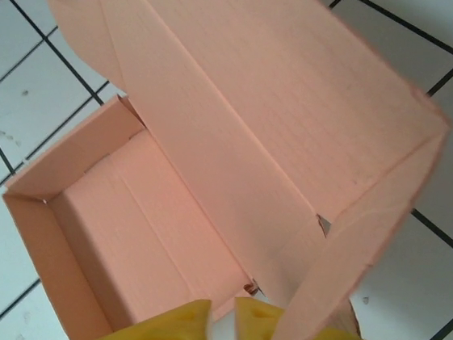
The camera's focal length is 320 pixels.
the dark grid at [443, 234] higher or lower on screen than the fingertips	higher
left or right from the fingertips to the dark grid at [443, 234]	right
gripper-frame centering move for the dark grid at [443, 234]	right: 13.1 cm, down: 3.0 cm
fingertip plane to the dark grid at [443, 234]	8.9 cm
